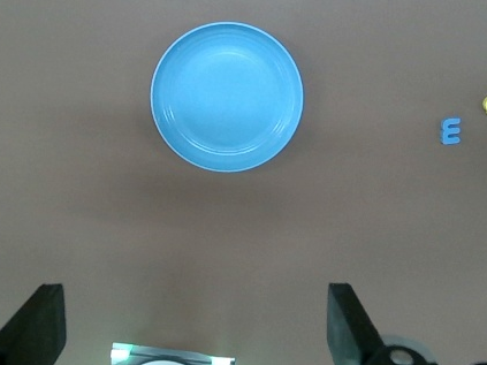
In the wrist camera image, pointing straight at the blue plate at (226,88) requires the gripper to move up.
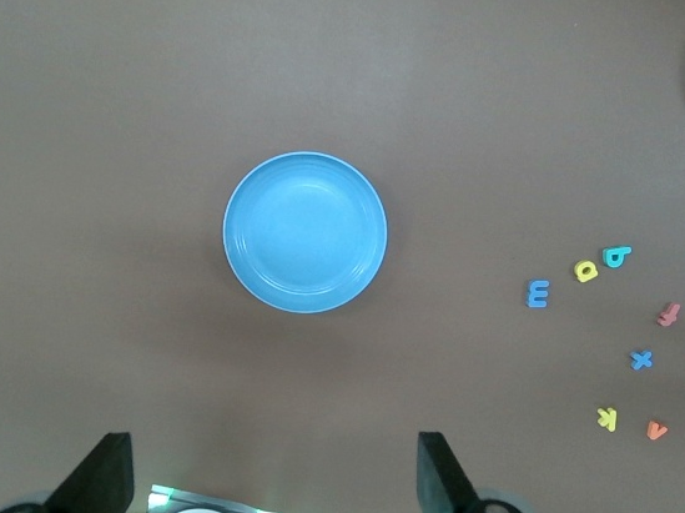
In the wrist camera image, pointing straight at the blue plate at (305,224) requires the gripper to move up.
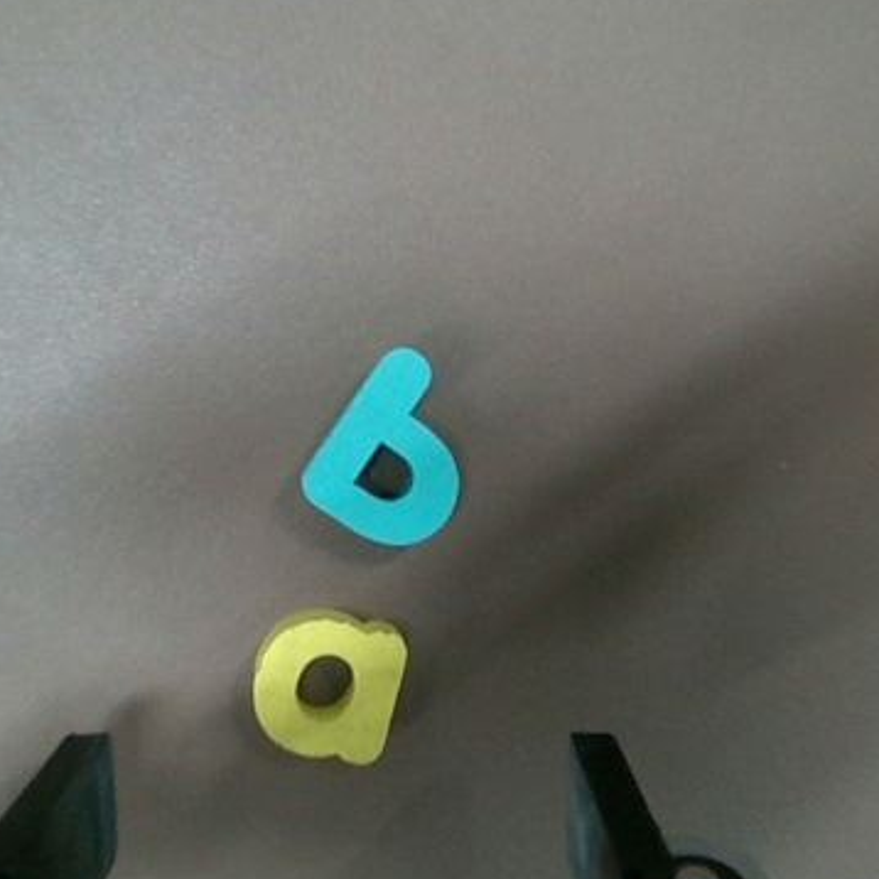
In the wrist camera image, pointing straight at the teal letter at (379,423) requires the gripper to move up.
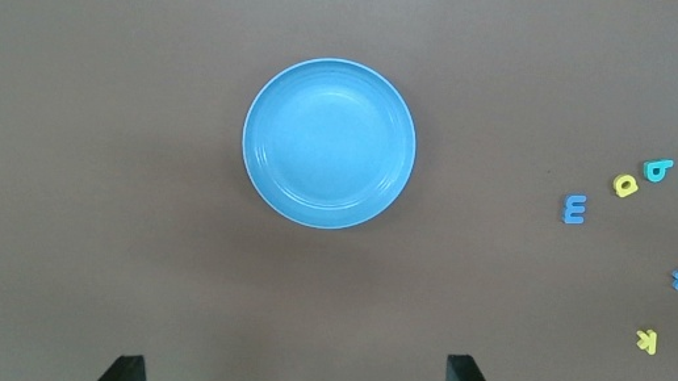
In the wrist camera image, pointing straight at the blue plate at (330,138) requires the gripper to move up.
